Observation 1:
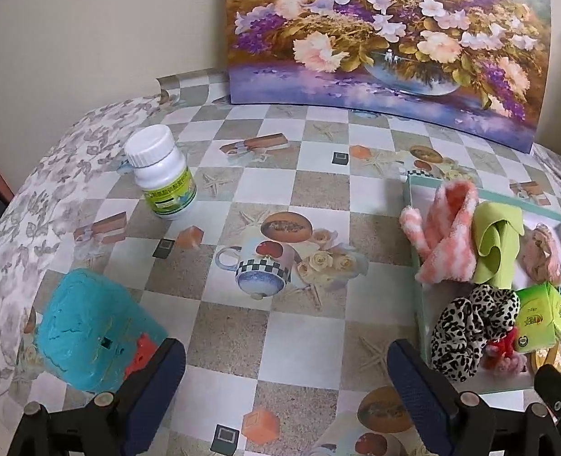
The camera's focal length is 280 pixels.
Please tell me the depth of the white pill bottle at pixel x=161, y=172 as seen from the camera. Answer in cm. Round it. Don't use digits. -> Twenty-six centimetres
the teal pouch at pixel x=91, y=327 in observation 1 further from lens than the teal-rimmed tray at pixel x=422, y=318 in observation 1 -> No
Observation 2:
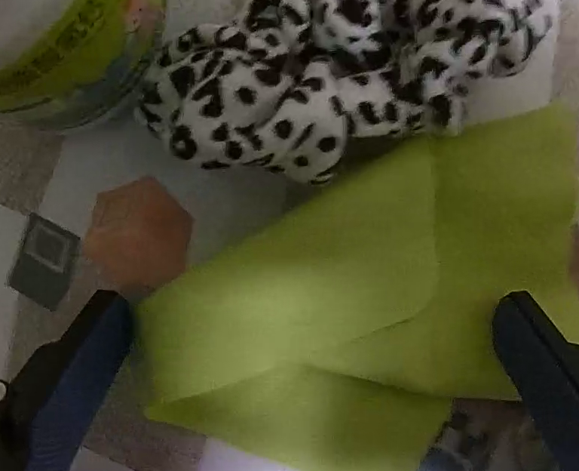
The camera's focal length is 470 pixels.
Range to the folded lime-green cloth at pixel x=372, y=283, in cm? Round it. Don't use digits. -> Eleven centimetres
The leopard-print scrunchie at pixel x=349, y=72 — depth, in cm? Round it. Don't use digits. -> Nine centimetres
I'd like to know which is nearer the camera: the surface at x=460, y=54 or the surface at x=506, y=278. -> The surface at x=460, y=54
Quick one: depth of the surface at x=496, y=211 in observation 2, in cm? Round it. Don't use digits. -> Eleven centimetres
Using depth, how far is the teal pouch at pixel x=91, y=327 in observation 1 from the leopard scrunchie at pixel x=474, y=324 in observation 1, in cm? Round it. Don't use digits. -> Twenty-nine centimetres
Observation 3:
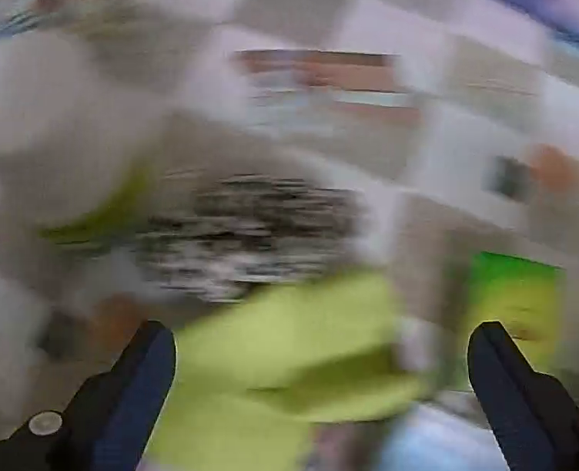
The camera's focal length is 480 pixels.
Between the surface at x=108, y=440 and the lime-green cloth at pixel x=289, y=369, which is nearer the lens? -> The surface at x=108, y=440
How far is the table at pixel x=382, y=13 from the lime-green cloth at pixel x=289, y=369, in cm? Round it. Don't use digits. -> Twenty-two centimetres
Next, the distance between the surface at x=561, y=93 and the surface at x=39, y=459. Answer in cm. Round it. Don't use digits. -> Thirty-three centimetres
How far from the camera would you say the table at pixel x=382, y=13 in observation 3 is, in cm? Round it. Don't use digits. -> Twenty-eight centimetres
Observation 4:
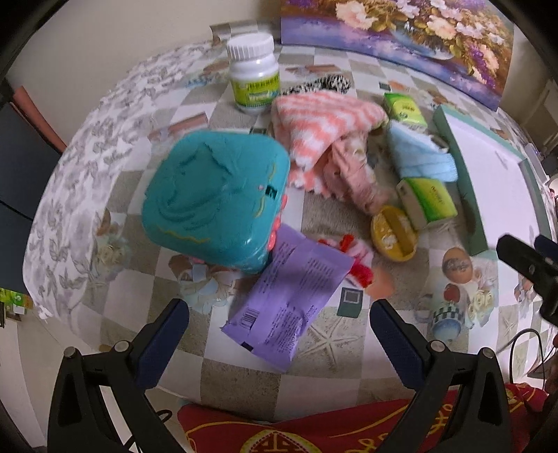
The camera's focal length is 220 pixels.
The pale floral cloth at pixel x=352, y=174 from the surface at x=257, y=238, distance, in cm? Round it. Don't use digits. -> Ten centimetres
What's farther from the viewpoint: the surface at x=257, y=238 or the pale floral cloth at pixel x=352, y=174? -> The pale floral cloth at pixel x=352, y=174
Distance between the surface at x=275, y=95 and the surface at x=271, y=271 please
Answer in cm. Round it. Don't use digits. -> Twenty-one centimetres
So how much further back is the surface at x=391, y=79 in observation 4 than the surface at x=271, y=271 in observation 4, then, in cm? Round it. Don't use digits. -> Eleven centimetres
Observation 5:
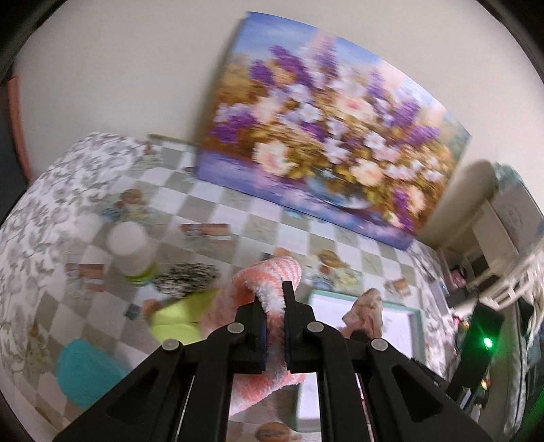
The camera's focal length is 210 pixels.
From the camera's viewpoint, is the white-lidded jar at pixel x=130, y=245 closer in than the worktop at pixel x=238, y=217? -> Yes
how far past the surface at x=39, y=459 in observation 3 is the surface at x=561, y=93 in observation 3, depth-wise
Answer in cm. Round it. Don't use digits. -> Twenty centimetres
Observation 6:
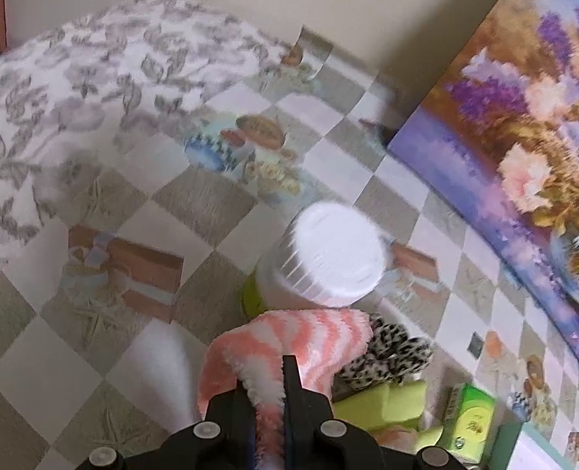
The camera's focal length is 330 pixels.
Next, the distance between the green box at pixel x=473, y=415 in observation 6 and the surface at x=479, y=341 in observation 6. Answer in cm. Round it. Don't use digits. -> Nine centimetres
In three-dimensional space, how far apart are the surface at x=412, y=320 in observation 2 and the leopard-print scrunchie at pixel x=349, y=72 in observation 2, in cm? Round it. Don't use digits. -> Six centimetres
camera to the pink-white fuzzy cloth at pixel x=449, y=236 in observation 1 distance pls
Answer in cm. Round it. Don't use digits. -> Twenty centimetres
